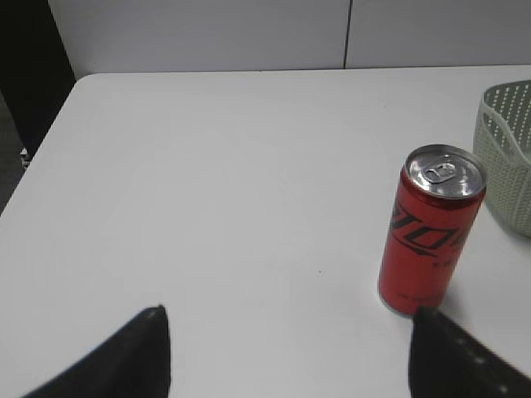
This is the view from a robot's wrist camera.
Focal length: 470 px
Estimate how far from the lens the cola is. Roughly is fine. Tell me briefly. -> The cola has a depth from the camera of 33cm.
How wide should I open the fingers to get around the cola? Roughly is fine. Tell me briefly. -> To fit around the cola, the fingers should spread 5cm.
